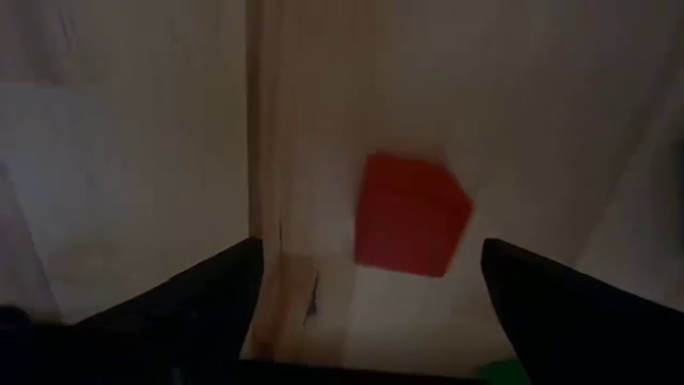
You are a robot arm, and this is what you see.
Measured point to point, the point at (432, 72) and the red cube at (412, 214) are 0.049 metres apart.
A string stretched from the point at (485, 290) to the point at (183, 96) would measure 0.150 metres.
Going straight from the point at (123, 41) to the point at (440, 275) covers 0.135 metres.
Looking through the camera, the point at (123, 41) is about 0.113 metres away.
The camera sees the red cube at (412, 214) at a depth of 0.111 metres.
